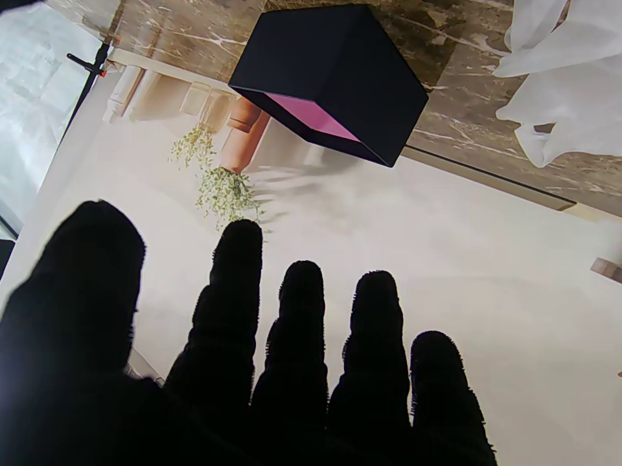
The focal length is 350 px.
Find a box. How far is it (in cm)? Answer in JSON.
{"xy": [331, 83], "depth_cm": 25.5}
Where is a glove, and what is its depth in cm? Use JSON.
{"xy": [593, 97], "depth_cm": 19.5}
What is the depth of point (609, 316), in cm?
44.0
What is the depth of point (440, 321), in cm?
53.8
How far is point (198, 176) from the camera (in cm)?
80.7
